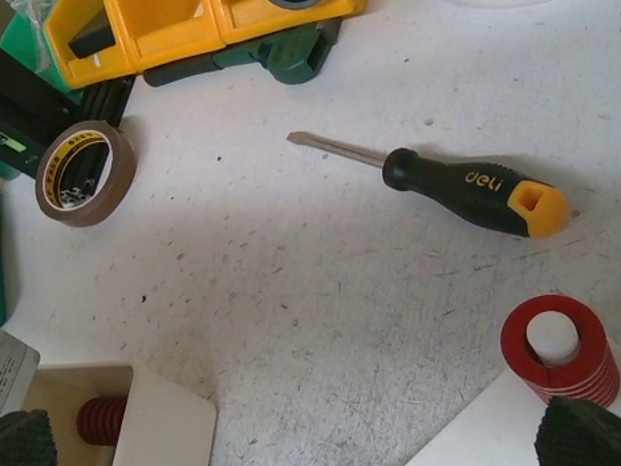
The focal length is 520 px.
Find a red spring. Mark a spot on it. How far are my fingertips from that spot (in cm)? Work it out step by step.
Where the fingertips would meet: pixel (286, 430), depth ≈ 9.6 cm
Red spring: pixel (101, 414), depth ≈ 31.1 cm
Ahead = object depth - fingertip depth = 31.1 - 9.6 = 21.5 cm
Right of the fingertips ≈ -11.0 cm
Down from the fingertips ≈ 6.5 cm
Straight-line distance = √(ahead² + right² + down²) = √(21.5² + (-11.0)² + 6.5²) = 25.0 cm
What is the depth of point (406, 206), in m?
0.291
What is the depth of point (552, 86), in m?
0.271
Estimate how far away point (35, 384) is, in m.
0.299
